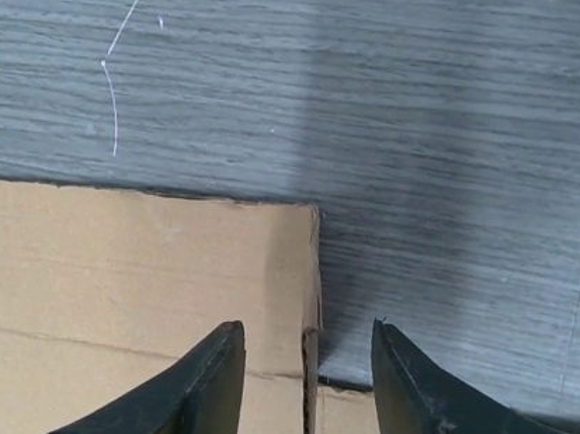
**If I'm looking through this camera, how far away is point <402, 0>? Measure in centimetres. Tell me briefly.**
Point <402, 0> lies at roughly 14.6 centimetres from the camera.

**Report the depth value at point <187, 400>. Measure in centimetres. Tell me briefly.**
The range from the camera to point <187, 400> is 9.0 centimetres.

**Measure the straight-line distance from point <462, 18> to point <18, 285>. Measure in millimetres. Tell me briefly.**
A straight line from point <462, 18> to point <18, 285> would be 178 millimetres long.

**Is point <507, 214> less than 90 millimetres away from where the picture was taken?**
No

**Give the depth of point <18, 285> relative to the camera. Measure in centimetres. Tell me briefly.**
The z-distance from the camera to point <18, 285> is 20.9 centimetres.

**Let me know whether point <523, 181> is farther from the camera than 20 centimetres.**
No

